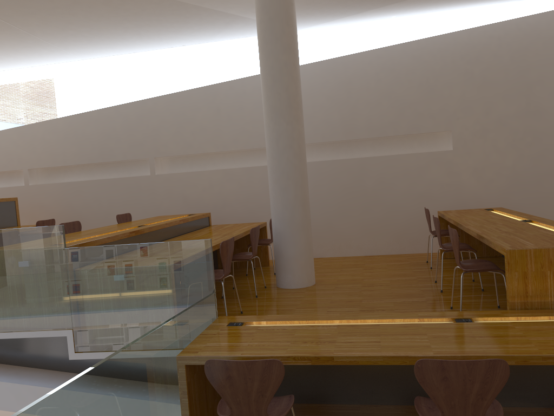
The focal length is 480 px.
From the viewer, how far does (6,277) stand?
354cm

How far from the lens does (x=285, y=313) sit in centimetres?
414

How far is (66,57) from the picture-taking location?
7278 mm

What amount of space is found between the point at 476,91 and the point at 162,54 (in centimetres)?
456

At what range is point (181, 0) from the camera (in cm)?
564

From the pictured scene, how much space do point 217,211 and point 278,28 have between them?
3.07 metres

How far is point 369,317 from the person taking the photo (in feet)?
10.1

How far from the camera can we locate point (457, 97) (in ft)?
21.0

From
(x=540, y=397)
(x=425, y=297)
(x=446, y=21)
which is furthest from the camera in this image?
(x=446, y=21)

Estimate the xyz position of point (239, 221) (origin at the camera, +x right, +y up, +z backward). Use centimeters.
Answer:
(-55, -20, -711)

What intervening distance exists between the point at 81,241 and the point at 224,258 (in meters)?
1.13

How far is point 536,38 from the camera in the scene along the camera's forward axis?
20.3 feet

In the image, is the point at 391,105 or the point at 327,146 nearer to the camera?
the point at 391,105

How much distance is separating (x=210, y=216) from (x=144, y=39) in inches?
105

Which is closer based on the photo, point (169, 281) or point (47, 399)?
point (47, 399)

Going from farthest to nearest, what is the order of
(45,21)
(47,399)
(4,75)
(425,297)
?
(4,75) → (45,21) → (425,297) → (47,399)

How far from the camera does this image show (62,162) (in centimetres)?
760

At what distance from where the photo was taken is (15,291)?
3543 mm

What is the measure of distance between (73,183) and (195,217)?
8.95ft

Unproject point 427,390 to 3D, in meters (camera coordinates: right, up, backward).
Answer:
(0.66, -0.80, -2.10)

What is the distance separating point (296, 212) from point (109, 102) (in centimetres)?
413

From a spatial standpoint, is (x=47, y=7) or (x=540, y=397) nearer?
(x=540, y=397)

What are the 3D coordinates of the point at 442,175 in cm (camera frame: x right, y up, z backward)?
(224, 44, -651)
